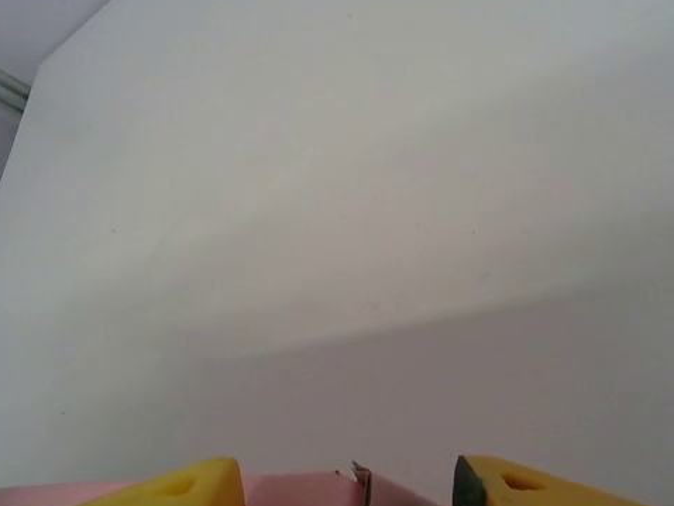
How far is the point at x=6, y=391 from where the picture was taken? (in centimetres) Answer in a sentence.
Measured from the camera, the point at x=6, y=391 is 40 centimetres away.
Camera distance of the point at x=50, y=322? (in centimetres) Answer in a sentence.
The point at x=50, y=322 appears at a camera distance of 40 centimetres.
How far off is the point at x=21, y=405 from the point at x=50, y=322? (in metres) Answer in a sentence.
Measured in 3D, the distance from the point at x=50, y=322 to the point at x=21, y=405 is 0.06 metres.
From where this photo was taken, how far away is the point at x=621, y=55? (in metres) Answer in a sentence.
Measured from the camera, the point at x=621, y=55 is 0.19 metres away.
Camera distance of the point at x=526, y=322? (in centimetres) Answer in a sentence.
The z-distance from the camera to the point at x=526, y=322 is 17 centimetres.
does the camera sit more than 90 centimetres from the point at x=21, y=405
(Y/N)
N.
